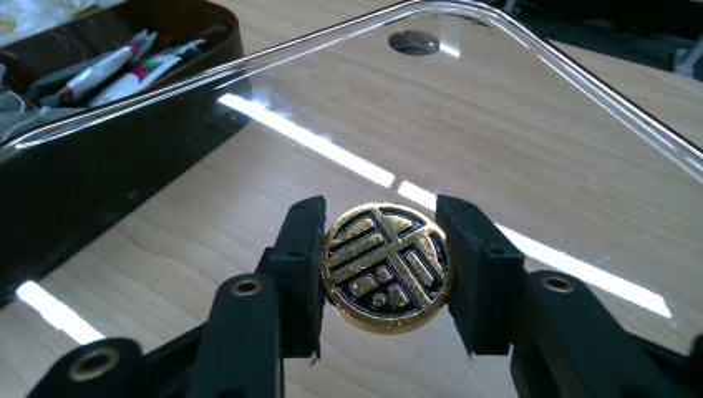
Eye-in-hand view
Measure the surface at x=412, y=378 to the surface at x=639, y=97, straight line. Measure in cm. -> 30.4 centimeters.
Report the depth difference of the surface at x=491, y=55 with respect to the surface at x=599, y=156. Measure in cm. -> 8.1 centimeters.
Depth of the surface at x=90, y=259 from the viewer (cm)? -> 19.4 centimeters.
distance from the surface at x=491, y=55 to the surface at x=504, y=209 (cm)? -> 18.4 centimeters.
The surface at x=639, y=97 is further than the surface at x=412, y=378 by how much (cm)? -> 13.7 centimeters.
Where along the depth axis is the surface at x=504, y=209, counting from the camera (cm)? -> 22.3 centimeters.
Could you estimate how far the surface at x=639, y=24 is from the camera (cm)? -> 172.6 centimeters.
